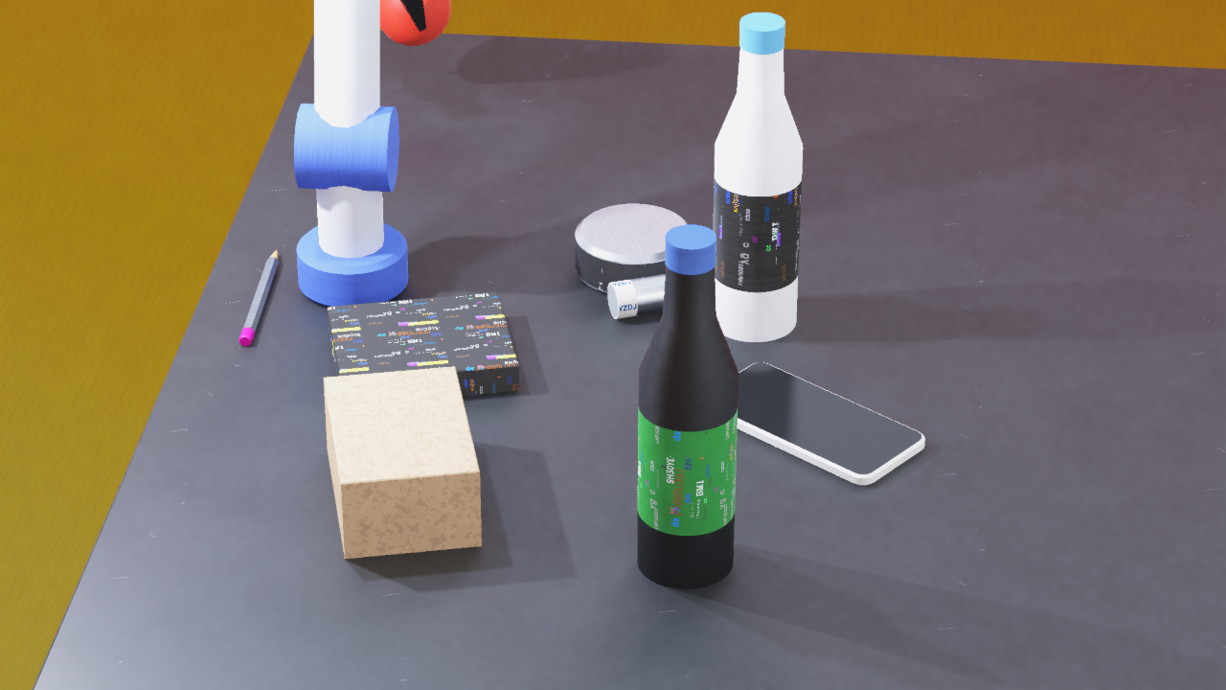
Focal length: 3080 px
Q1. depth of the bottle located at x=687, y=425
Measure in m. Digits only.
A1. 1.8

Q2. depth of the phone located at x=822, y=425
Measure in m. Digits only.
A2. 2.0

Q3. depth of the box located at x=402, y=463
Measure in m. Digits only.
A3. 1.9

